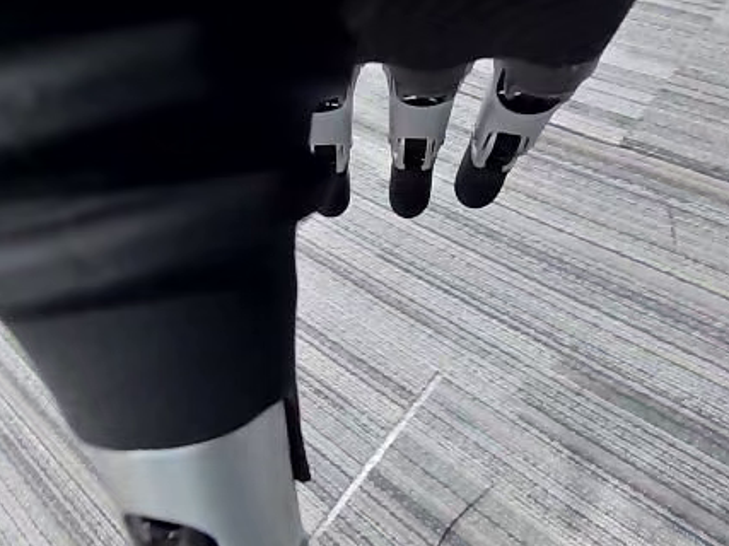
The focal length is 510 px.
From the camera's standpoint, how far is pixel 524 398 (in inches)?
19.36

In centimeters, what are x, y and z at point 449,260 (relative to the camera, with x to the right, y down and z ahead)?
(9.5, -1.4, 59.4)

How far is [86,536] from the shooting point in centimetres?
48.9

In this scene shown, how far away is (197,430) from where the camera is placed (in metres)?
0.055

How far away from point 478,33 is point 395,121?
8.6 centimetres

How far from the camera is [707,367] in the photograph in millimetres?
469

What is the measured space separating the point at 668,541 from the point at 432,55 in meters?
0.459

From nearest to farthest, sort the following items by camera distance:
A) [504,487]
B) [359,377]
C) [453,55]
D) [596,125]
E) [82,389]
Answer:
[82,389] → [453,55] → [504,487] → [359,377] → [596,125]

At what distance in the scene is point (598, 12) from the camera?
0.276 feet

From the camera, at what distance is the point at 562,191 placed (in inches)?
23.98

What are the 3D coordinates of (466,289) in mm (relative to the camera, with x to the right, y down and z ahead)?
(110, 18, 570)

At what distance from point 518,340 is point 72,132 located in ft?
1.706

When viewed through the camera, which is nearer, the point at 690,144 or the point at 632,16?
the point at 690,144

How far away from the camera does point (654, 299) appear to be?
51.5 centimetres

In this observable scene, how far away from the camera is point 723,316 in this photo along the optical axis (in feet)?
1.610

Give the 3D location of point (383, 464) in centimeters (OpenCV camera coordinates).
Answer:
(1.8, 18.3, 48.2)

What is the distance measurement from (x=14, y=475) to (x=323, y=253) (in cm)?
44.3

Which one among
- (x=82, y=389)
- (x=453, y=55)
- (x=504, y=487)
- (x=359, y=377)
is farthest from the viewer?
(x=359, y=377)

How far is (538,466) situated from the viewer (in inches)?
17.88

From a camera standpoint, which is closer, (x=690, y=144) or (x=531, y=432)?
(x=531, y=432)

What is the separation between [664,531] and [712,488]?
0.052m

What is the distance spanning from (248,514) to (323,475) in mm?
459
